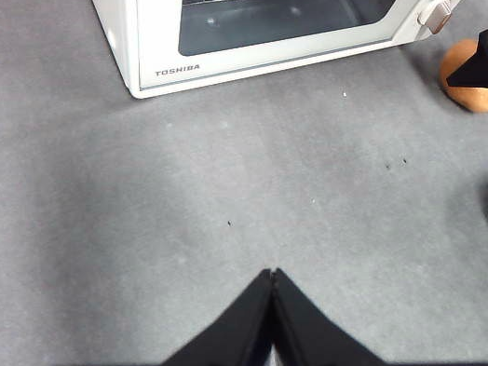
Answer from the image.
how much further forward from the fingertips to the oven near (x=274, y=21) 40.0 cm
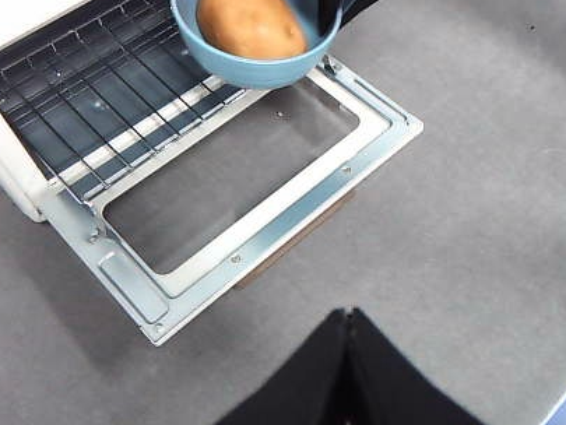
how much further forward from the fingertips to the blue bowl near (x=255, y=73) 37.7 cm
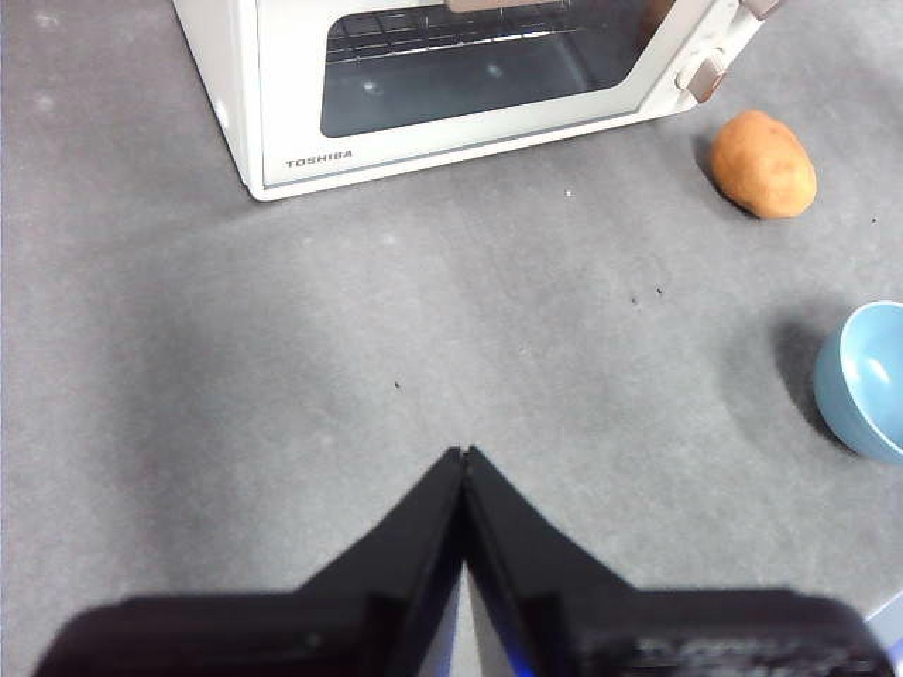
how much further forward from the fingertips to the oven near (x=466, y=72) 42.0 cm
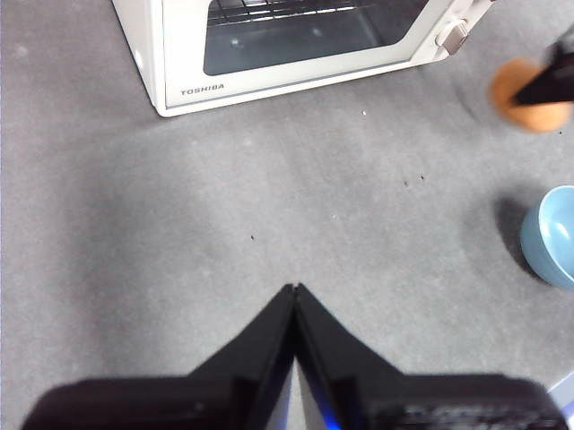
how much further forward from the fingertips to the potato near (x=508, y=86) 34.7 cm
